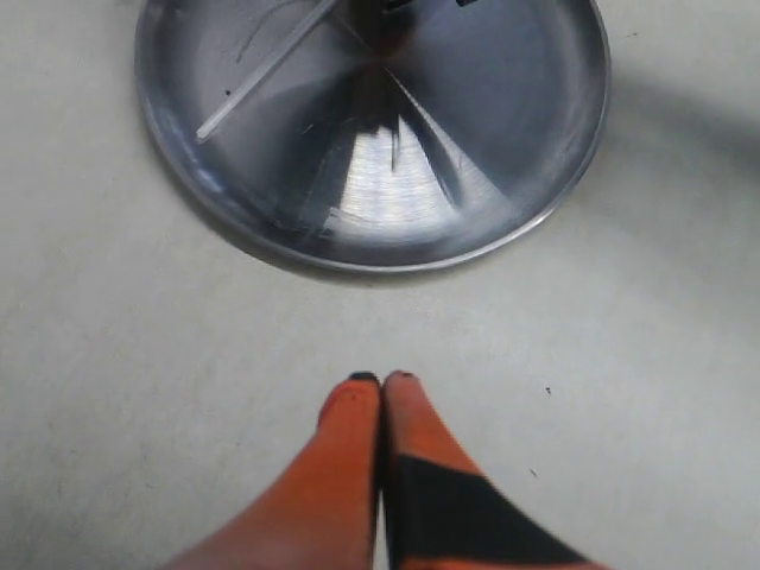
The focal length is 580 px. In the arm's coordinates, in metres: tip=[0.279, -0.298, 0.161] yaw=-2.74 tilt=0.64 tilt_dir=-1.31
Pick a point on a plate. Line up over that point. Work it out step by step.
Plate: pixel (523, 107)
Where the gripper would land: (345, 419)
Gap right in the picture ≈ 0.096 m
Gap up in the picture ≈ 0.171 m
Picture right, in the arm's axes = (cos(yaw), sin(yaw)) = (cos(-2.74), sin(-2.74)) = (-0.920, -0.391)
Picture up, in the arm's axes = (-sin(yaw), cos(yaw)) = (0.391, -0.920)
Move = gap right × picture right + gap up × picture up = 0.096 × (-0.920, -0.391) + 0.171 × (0.391, -0.920) = (-0.021, -0.195) m
New position = tip + move = (0.279, -0.298) + (-0.021, -0.195) = (0.258, -0.493) m
Length of the move = √((-0.021)² + (-0.195)²) = 0.196 m
Already lined up (within 0.02 m)? 0.196 ≥ 0.02, so no
